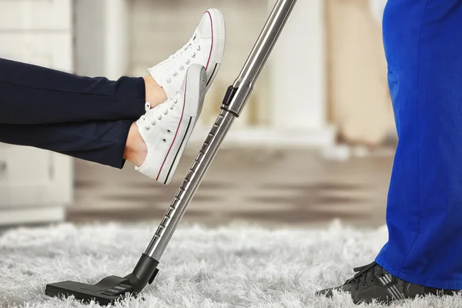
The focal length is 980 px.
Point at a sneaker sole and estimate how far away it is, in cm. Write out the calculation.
Pixel: (189, 117)
Endpoints: (165, 183), (202, 66)
Size in pixels = sqrt((202 - 165)^2 + (183 - 66)^2) = 123 px
Actual size ≈ 24.0 cm
Distance = focal length * actual size / size in pixels = 980 * 24.0 / 123 = 191.2 cm
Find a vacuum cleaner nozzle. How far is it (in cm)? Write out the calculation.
Pixel: (108, 285)
Endpoints: (48, 296), (158, 272)
Size in pixels = sqrt((158 - 48)^2 + (296 - 272)^2) = 113 px
Actual size ≈ 22.0 cm
Distance = focal length * actual size / size in pixels = 980 * 22.0 / 113 = 190.8 cm
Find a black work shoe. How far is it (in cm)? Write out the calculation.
Pixel: (380, 286)
Endpoints: (316, 292), (459, 291)
Size in pixels = sqrt((459 - 316)^2 + (292 - 291)^2) = 143 px
Actual size ≈ 27.6 cm
Distance = focal length * actual size / size in pixels = 980 * 27.6 / 143 = 189.1 cm
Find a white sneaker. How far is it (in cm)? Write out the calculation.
Pixel: (172, 125)
Endpoints: (148, 176), (199, 65)
Size in pixels = sqrt((199 - 148)^2 + (176 - 65)^2) = 122 px
Actual size ≈ 23.9 cm
Distance = focal length * actual size / size in pixels = 980 * 23.9 / 122 = 192.0 cm
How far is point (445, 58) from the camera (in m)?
1.827
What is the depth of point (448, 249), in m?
1.848
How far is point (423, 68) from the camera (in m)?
1.836
